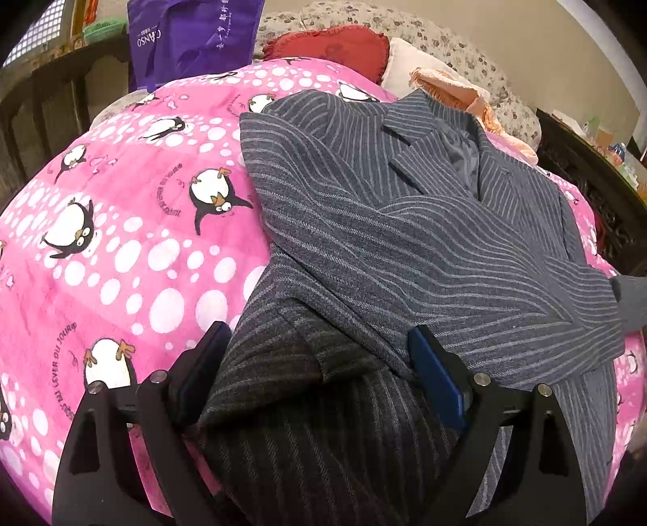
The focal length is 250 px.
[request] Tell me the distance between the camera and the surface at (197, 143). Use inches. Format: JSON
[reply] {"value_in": 7.0}
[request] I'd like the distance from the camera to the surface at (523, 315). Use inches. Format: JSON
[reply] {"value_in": 4.5}
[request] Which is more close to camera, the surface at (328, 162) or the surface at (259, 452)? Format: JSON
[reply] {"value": "surface at (259, 452)"}
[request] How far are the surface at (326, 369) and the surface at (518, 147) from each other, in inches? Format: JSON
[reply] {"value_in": 33.0}
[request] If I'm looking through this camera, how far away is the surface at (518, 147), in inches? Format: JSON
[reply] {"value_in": 20.4}
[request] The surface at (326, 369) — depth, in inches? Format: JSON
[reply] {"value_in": 3.7}
